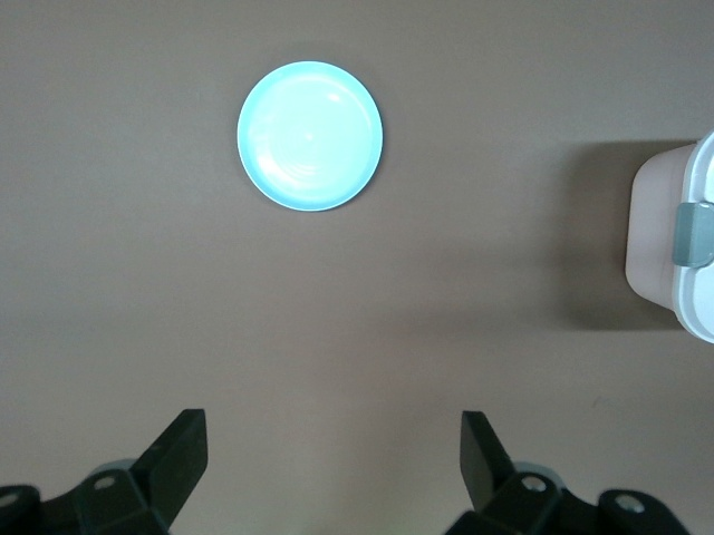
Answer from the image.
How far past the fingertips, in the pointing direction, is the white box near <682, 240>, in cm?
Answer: 28.0 cm.
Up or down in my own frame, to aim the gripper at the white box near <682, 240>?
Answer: Up.
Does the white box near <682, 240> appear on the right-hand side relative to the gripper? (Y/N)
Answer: Y.
